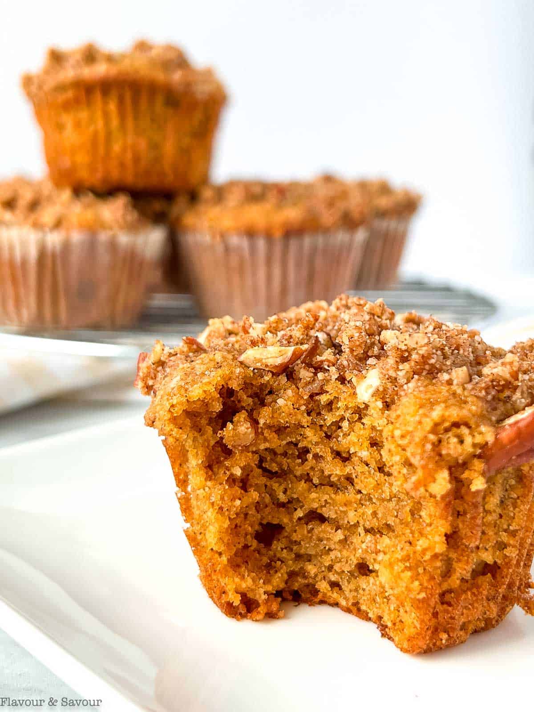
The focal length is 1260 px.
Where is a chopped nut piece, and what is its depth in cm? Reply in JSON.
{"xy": [272, 358], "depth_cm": 25.8}
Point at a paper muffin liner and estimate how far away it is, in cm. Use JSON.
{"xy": [269, 270], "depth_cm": 42.9}
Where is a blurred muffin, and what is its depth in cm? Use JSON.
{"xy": [126, 118], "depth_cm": 42.0}
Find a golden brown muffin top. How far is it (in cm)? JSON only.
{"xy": [122, 70], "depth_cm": 41.3}
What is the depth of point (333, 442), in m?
0.261
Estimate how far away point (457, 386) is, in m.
0.249
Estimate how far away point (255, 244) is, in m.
0.421
